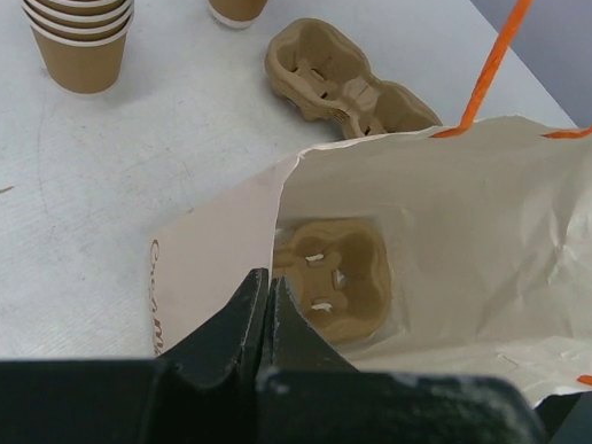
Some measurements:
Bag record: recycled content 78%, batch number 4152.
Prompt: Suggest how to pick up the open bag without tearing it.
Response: Lift it gently by its handles.

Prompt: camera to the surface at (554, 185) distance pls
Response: 27.2 centimetres.

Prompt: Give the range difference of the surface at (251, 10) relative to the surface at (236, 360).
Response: 40.8 centimetres.

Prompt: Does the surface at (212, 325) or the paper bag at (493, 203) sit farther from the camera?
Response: The paper bag at (493, 203).

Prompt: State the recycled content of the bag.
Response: 78%

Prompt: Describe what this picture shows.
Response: A dark gripper reaches to an open pale bag with orange handles and a brown molded tray inside, on a light table with another such tray and some brown cups.

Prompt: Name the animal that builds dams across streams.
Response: The beaver

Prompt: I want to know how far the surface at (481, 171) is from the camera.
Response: 29.0 centimetres.

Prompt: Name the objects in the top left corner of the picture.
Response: They are stacked brown cups with pale rims.

